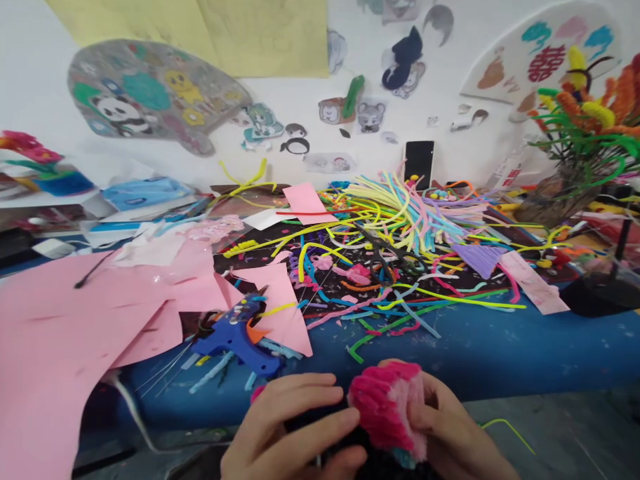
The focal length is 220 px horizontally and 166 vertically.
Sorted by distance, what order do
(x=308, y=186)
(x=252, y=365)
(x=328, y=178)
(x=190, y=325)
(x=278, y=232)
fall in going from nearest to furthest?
1. (x=252, y=365)
2. (x=190, y=325)
3. (x=278, y=232)
4. (x=308, y=186)
5. (x=328, y=178)

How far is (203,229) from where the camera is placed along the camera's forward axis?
18.19 inches

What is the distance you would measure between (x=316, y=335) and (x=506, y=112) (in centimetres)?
75.9

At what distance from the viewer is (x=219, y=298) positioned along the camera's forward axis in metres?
0.318

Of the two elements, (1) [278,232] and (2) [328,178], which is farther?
(2) [328,178]

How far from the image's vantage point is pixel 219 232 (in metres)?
0.447

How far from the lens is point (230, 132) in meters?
0.543

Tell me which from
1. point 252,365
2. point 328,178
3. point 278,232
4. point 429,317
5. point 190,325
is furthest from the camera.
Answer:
point 328,178

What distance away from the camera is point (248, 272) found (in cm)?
37.8

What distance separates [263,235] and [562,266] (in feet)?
1.837

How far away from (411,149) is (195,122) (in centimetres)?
49.5

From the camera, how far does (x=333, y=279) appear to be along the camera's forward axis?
0.363 m

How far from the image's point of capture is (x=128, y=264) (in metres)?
0.427

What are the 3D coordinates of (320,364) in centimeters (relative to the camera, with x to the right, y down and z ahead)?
(0.1, 19.4, 25.6)

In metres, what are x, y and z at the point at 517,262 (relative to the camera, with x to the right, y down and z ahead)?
(0.323, 0.048, 0.321)

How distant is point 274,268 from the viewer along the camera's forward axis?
38.0 centimetres

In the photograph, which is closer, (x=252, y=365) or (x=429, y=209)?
(x=252, y=365)

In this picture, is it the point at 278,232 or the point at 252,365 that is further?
the point at 278,232

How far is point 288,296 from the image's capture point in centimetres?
32.8

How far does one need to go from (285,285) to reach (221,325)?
0.102m

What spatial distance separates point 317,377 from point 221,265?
325 mm

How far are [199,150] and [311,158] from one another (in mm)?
258

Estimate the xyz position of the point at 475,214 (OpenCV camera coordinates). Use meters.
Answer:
(0.313, -0.068, 0.412)
